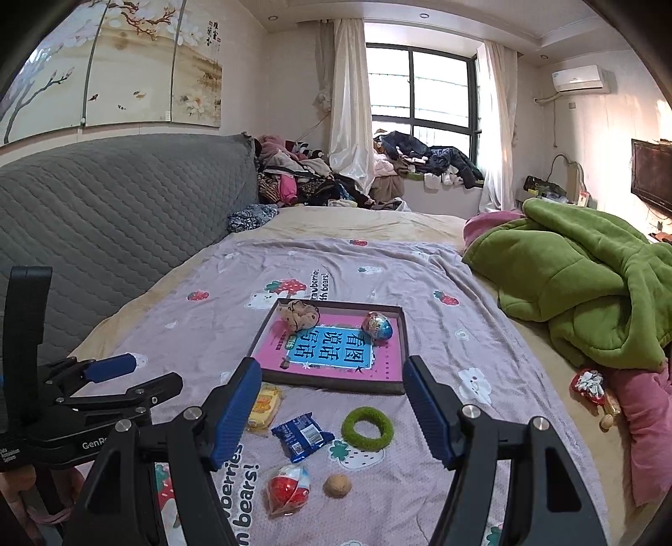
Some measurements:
- depth to the surface at (220, 346) (metres): 0.515
- the surface at (468, 95) depth (metres): 2.394
- the surface at (313, 166) depth from viewpoint (metres): 2.029
- direct distance the surface at (287, 447)–the surface at (159, 471) (metres): 0.207
